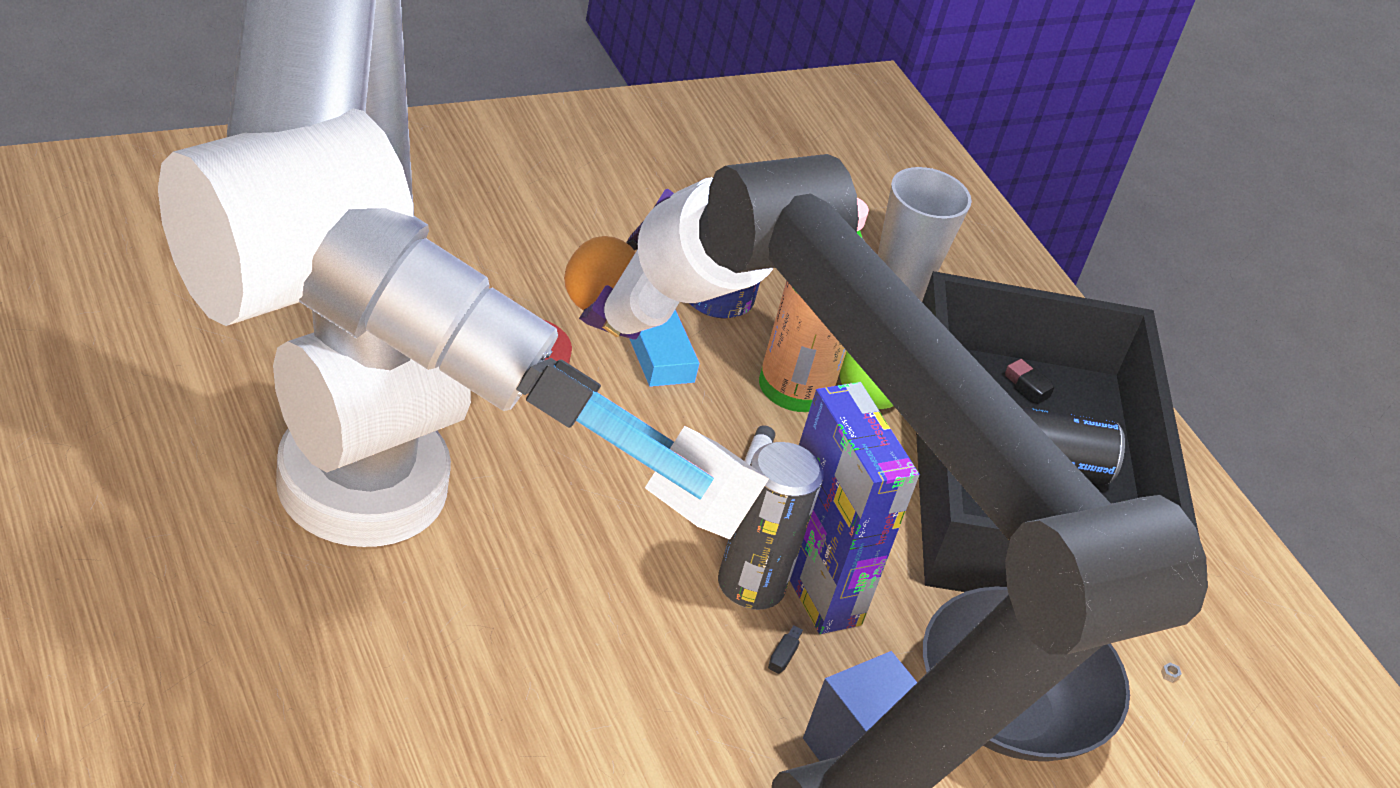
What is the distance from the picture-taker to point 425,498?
4.641 ft

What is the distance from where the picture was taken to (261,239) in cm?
101.2

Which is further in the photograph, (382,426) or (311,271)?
(382,426)

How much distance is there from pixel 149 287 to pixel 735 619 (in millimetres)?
562

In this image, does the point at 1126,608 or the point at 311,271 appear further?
the point at 311,271

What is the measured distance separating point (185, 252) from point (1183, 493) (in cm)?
82.1

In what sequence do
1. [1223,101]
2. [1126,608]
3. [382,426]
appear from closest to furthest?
[1126,608] → [382,426] → [1223,101]

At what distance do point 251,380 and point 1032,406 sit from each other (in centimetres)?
66.4

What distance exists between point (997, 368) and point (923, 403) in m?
0.714

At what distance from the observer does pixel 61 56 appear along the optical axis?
2.774m

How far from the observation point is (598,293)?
1.400m

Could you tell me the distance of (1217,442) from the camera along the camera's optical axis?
103.53 inches

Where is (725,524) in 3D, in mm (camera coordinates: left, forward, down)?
(-14, 1074, 73)

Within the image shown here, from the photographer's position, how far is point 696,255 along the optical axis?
1.214 metres

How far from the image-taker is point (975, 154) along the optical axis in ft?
7.823

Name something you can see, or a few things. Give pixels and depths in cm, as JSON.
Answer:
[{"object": "block", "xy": [666, 354], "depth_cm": 159.7}, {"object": "cube", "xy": [721, 493], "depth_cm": 105.2}]

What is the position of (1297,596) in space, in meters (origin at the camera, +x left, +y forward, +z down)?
(-0.488, 1.562, 0.165)

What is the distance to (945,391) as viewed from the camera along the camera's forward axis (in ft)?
3.249
